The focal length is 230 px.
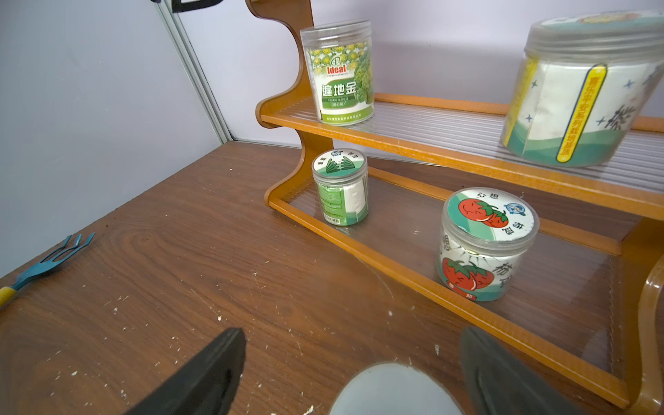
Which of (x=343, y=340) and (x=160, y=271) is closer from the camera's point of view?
(x=343, y=340)

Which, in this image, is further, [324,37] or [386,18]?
[386,18]

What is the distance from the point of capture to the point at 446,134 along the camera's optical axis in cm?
26.0

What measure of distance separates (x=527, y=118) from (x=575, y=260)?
8.26 inches

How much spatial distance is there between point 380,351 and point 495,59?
1.429 ft

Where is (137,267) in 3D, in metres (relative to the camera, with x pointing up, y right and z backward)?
(-0.090, -0.340, -0.386)

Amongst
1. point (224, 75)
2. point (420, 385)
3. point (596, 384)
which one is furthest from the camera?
point (224, 75)

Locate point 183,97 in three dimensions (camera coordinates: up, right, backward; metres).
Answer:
(0.293, -0.444, -0.652)

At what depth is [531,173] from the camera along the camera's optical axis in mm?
181

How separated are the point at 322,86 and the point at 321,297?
0.822 feet

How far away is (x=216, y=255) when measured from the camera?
38.4 centimetres

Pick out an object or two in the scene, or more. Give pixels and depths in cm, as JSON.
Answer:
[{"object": "tomato jar", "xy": [485, 243], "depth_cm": 21.1}, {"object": "Ideal jar", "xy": [339, 71], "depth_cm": 26.6}, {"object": "flower-lidded jar", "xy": [582, 89], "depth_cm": 15.8}, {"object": "leaf-lidded jar", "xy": [339, 186], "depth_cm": 32.5}]

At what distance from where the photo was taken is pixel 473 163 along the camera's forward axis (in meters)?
0.201

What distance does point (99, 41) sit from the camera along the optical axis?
19.54 inches

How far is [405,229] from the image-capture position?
0.364m

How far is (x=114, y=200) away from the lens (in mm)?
553

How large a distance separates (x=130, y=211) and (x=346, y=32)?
58.9 cm

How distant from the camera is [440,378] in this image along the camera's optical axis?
22.7cm
